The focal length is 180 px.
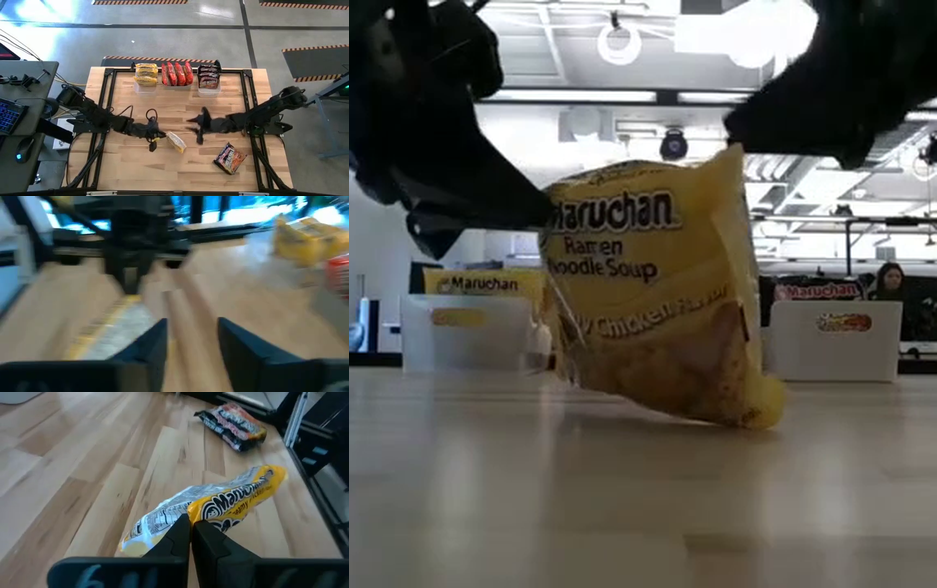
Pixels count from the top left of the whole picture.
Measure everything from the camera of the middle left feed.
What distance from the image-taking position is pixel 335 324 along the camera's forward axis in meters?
0.30

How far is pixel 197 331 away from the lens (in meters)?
0.31

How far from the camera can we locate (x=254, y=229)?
24.56 inches

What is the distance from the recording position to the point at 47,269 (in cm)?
48.7

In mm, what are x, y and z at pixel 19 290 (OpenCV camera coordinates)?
(-372, -9, 413)

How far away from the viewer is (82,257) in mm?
250

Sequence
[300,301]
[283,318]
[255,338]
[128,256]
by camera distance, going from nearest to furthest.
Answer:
[255,338] → [128,256] → [283,318] → [300,301]

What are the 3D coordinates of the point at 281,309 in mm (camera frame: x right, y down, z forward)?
(206, 28, 348)

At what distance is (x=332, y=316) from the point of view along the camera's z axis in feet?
0.98

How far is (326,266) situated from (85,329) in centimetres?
43.3

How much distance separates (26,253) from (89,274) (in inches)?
6.39

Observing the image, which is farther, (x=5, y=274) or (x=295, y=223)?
(x=5, y=274)

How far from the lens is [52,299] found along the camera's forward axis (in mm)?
389

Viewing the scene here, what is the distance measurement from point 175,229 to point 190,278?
0.26m

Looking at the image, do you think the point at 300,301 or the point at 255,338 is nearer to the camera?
the point at 255,338

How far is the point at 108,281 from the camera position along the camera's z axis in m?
0.43

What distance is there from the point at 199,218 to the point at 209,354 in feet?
4.87

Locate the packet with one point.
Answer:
(109,326)
